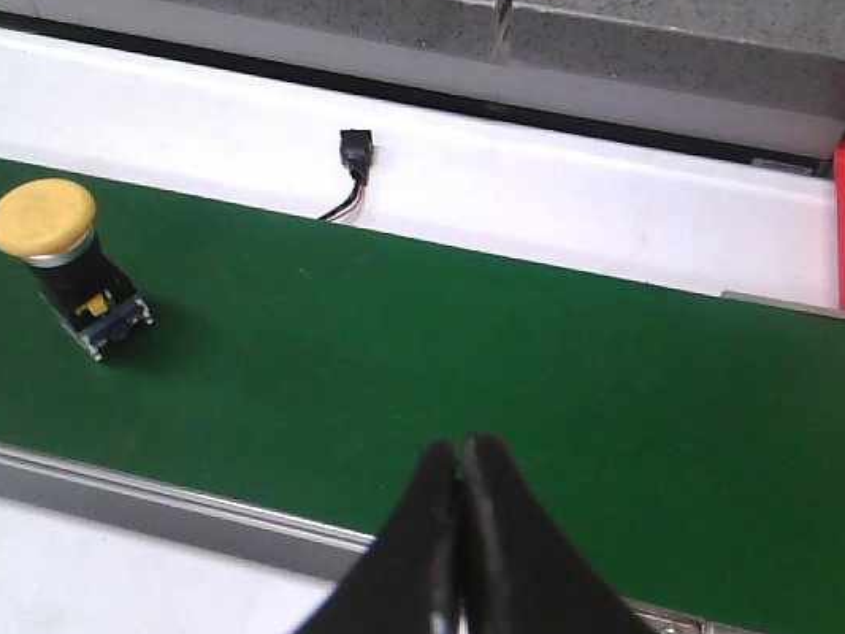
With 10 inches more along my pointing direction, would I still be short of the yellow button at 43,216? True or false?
False
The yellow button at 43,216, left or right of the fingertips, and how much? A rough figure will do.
Left by 6 inches
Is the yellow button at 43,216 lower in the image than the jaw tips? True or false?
False
